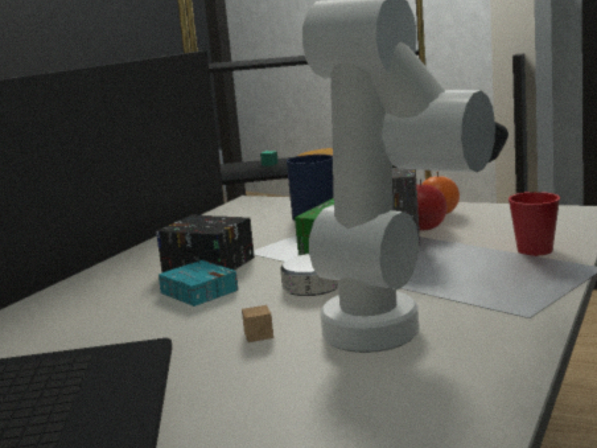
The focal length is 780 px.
What is the distance between the camera and the cup at 534,221?
Answer: Its depth is about 1.11 m.
how far is the box at 198,283 from the cube at 258,323 in real life
Answer: About 0.17 m apart.
Give an estimate of the distance between the mug at 309,181 and the cup at 534,221.
Answer: Close to 0.44 m.
Could you estimate how far the mug at 309,181 is from the camera?
Answer: Looks like 1.40 m.
What's the range from the camera to the spot at pixel 445,238?
Answer: The spot at pixel 445,238 sits about 1.26 m away.
Determine the distance from the spot at pixel 572,416 to the spot at pixel 101,345.
Answer: About 1.49 m apart.
Estimate the camera's range to the cube at 258,323.
Answer: 0.93 m.
what is distance of the spot at pixel 456,212 to the camera
Answer: 1.41 m, roughly.
